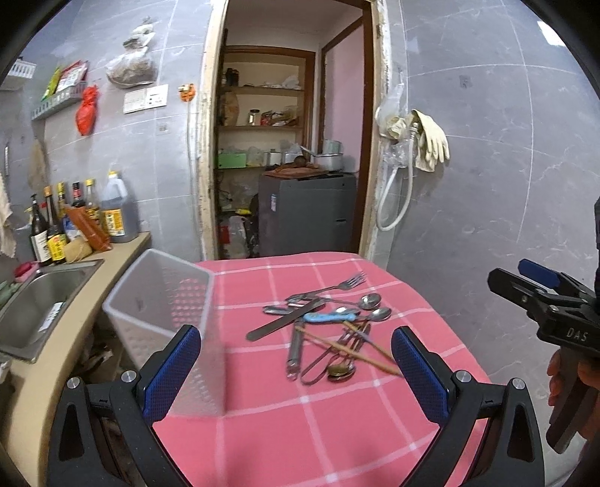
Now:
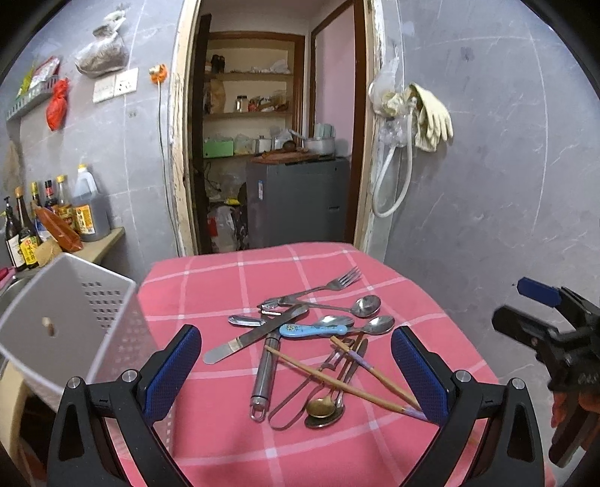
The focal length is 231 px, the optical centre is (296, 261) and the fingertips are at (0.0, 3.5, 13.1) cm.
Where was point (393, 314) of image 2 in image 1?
[390, 307]
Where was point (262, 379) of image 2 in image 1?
[295, 349]
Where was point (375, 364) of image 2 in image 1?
[377, 341]
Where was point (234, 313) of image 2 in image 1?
[267, 305]
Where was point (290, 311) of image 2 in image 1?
[311, 303]
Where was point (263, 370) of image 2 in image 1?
[295, 343]
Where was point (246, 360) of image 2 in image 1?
[279, 338]
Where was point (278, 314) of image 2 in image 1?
[302, 306]
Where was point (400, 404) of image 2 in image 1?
[396, 369]
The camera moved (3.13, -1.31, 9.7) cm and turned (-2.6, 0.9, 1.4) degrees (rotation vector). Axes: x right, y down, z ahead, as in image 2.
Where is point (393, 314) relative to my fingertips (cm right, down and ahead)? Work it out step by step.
Match in image 1: (390, 307)
Lens distortion: small
Without the rotation = (390, 307) rotated by (2.6, -0.9, -1.4) degrees = (386, 294)
Parallax in y = 294 - 314 = -20 px
Pixels from centre = 294 - 261 = 33 px
Depth = (focal length × move down - pixels from centre × move ahead) / parallax = (231 × (-1.31) - 33 × 9.7) / (-20) = (-302.61 - 320.1) / (-20) = -622.71 / (-20) = 31.1 cm
Right of the camera ≈ 14.2 cm
Down from the camera ≈ 7.8 cm
From the fingertips = (right, down, depth) - fingertips = (14.2, 7.8, 31.1) - (0.0, 3.5, 13.1) = (14.2, 4.3, 18.0) cm
Is that point where the fingertips would close? no
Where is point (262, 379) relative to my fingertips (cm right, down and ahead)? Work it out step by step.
Match in image 1: (295, 349)
Lens distortion: too large to triangulate
Depth by eye ≈ 21.7 cm
Right of the camera ≈ -3.6 cm
Down from the camera ≈ 12.3 cm
From the fingertips = (right, down, depth) - fingertips = (-3.6, 12.3, 21.7) - (0.0, 3.5, 13.1) = (-3.6, 8.8, 8.6) cm
Is that point where the fingertips would close? no
